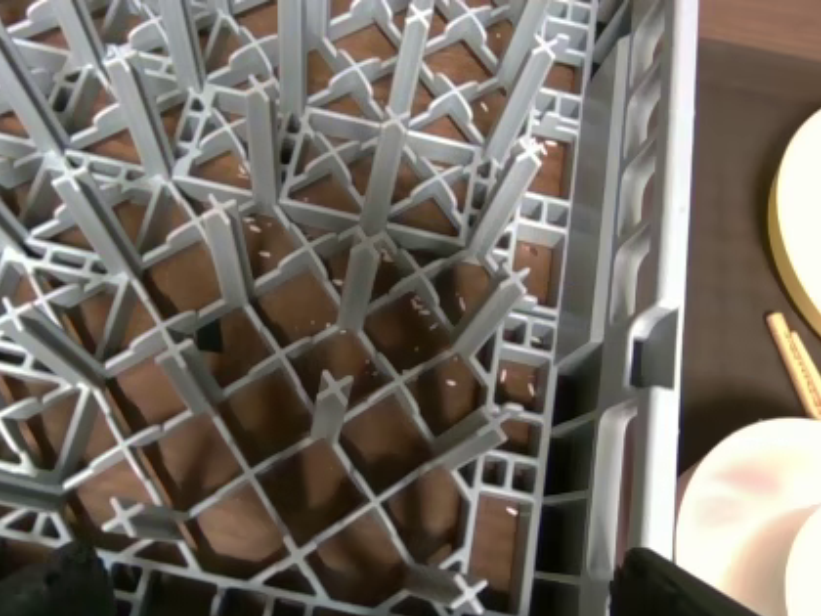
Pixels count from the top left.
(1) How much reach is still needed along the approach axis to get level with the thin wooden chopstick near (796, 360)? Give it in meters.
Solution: 0.213
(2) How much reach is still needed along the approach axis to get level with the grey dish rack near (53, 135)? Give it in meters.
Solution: 0.246
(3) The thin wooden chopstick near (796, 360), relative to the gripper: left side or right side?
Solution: right
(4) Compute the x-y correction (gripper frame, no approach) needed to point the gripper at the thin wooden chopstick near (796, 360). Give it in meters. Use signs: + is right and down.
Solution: (0.219, 0.071)
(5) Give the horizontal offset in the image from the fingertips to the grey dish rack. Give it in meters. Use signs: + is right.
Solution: -0.147
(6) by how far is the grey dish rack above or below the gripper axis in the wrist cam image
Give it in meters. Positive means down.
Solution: -0.032
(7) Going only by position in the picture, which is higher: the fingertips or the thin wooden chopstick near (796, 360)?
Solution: the thin wooden chopstick near (796, 360)
